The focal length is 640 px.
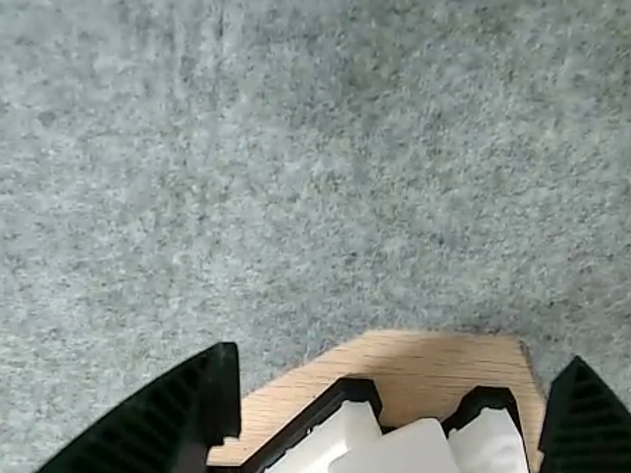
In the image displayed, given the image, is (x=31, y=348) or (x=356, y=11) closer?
(x=356, y=11)

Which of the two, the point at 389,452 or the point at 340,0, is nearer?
the point at 340,0

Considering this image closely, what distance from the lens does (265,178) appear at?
188mm

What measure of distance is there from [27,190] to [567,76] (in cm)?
15.5

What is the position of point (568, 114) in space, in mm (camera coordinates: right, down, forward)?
(72, -35, 193)

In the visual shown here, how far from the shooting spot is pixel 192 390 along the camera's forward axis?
0.115 m

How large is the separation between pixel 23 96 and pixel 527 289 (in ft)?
0.558

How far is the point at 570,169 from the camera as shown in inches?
7.96

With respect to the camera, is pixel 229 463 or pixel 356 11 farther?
pixel 229 463

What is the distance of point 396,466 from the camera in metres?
0.230

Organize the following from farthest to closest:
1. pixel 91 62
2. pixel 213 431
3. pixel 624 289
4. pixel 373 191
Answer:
pixel 624 289, pixel 373 191, pixel 91 62, pixel 213 431

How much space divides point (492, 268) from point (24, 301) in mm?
153

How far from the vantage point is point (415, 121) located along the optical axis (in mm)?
186

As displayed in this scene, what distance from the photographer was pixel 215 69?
0.169 metres

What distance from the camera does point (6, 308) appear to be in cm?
19.6

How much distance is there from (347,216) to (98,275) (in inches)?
3.15

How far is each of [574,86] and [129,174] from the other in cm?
12.8

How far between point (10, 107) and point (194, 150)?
0.050 metres

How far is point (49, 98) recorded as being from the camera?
6.50 inches

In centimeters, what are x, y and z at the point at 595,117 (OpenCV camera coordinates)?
(8.1, -3.4, 19.5)

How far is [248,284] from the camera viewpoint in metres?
0.206

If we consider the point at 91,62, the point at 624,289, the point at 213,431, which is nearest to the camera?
the point at 213,431

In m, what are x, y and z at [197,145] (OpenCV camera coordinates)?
(-0.033, -0.026, 0.179)
